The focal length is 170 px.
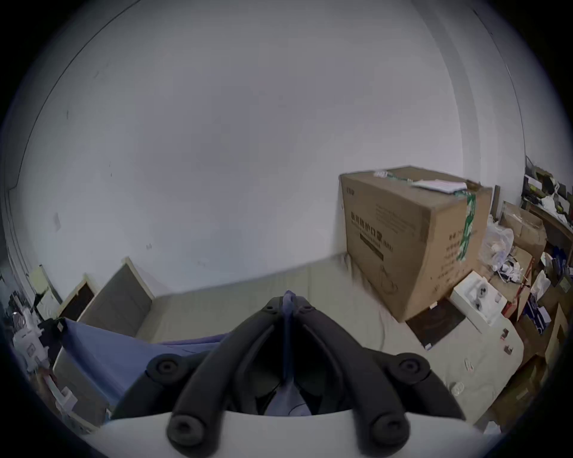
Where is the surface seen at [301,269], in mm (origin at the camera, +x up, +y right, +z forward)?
(-245, 91, 1023)

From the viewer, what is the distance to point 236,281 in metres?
1.038

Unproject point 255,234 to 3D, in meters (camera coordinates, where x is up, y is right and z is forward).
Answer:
(-0.031, -0.173, 0.945)

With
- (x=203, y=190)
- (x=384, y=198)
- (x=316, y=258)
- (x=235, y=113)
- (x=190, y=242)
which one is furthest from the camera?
(x=316, y=258)

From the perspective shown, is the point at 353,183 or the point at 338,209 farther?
the point at 338,209

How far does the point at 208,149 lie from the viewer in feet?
2.398

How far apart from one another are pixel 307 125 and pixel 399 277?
796mm

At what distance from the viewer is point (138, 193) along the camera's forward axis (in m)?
0.736

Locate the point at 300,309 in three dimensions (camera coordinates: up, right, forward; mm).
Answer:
(-45, 8, 89)

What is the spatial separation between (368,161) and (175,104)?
1101 mm

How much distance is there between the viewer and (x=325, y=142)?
0.791 m

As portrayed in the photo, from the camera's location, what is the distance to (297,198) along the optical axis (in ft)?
2.944

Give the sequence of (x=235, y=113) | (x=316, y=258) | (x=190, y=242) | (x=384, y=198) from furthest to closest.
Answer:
(x=316, y=258) > (x=190, y=242) > (x=235, y=113) > (x=384, y=198)

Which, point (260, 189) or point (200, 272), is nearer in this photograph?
point (260, 189)

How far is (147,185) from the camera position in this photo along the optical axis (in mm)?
734

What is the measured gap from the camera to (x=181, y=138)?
26.74 inches

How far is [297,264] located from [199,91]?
3.765 ft

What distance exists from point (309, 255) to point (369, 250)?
1.301 ft

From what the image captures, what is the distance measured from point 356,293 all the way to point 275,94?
3.471ft

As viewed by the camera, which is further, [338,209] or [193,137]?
[338,209]

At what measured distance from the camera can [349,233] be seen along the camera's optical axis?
966mm

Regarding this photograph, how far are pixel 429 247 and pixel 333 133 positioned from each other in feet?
2.300

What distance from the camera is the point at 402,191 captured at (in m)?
0.482
